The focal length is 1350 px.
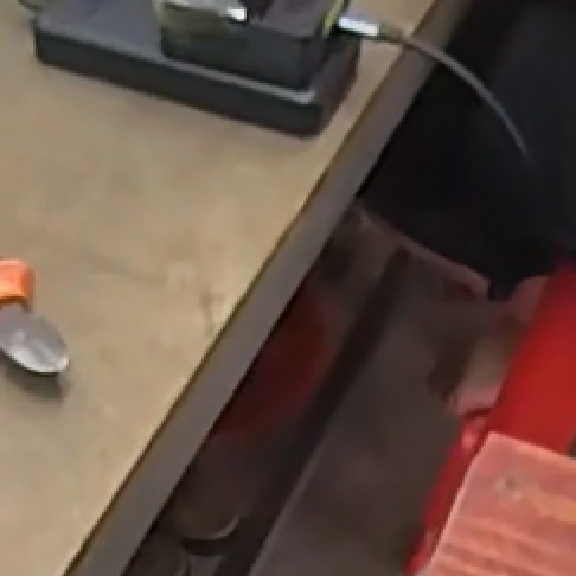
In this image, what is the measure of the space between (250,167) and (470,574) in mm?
224

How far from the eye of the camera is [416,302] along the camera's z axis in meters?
1.502

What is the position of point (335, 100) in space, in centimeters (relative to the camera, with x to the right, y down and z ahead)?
(2.3, -9.2, 69.1)

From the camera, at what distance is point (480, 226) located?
1.113 meters

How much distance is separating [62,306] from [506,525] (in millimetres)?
210

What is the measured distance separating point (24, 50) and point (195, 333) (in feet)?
0.691

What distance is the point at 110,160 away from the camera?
2.138 feet

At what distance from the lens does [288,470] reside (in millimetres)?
1257

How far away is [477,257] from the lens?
1.127 metres

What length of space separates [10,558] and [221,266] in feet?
0.576

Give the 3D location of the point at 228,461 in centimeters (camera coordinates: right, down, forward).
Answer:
(-6.0, 17.6, 136.7)

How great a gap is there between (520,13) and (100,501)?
0.596 metres

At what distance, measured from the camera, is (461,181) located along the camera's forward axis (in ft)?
3.611

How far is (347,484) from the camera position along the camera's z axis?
1.355m

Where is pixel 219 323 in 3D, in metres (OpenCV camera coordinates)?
(-0.030, 0.016, 0.586)

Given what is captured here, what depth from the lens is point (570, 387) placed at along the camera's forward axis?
110.8 cm

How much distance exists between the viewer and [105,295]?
1.935 feet
